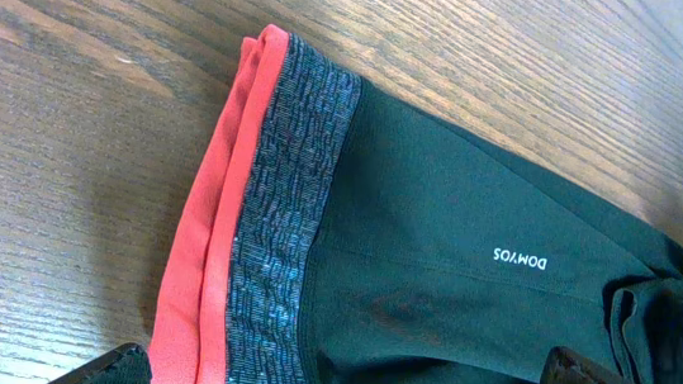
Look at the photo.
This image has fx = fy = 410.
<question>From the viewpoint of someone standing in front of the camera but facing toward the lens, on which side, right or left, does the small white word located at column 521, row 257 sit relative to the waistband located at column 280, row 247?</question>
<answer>left</answer>
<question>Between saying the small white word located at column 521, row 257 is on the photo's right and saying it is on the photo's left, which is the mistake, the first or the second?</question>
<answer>the second</answer>
